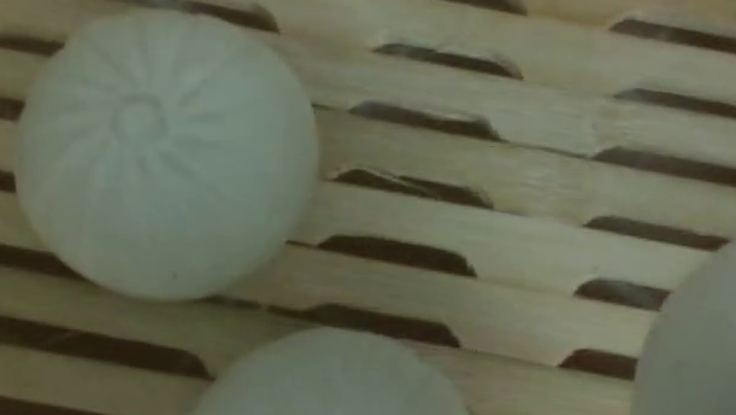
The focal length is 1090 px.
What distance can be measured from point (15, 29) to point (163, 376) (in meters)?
0.075

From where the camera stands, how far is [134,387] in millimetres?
201

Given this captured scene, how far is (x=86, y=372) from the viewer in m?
0.202

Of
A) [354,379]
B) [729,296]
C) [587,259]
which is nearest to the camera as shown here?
[729,296]

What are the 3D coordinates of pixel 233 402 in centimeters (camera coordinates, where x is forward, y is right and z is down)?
(18.1, -2.2, 3.2)

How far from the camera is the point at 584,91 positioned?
0.695ft

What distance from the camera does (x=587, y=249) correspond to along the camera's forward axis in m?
0.202

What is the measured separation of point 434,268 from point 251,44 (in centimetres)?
5.3

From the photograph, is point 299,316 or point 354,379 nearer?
point 354,379

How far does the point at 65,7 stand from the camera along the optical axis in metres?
0.223

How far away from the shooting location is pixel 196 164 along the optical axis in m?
0.187

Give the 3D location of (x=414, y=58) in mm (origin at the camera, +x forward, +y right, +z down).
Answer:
(220, 9, -30)

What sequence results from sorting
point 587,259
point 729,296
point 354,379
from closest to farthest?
point 729,296
point 354,379
point 587,259

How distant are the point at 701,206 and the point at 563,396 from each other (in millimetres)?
46

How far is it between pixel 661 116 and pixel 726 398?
115 mm

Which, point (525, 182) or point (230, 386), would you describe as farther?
point (525, 182)

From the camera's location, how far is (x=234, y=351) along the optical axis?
202mm

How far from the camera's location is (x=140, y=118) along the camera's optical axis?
18.8 cm

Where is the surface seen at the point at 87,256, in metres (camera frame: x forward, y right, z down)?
(0.189, -0.048, 0.008)

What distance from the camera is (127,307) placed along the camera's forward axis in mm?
205

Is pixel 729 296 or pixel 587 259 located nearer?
pixel 729 296

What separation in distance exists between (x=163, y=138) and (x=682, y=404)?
0.350 feet

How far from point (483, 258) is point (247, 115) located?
0.166ft
